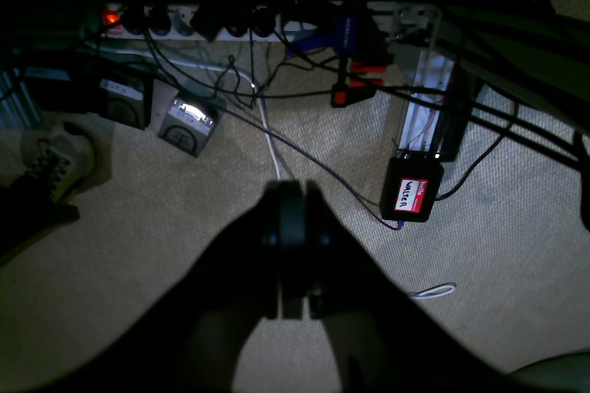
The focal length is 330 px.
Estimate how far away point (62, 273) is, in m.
1.02
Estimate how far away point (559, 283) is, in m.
0.82
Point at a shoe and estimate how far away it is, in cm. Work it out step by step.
Pixel: (63, 165)
Opposite edges: (43, 184), (86, 137)
Size in pixels = sqrt((86 - 43)**2 + (184 - 137)**2) = 64 px
True size ~ 14.4 cm
Distance from the camera = focal length * true size / size in pixels = 330 * 14.4 / 64 = 74.2 cm
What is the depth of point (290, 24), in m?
0.47
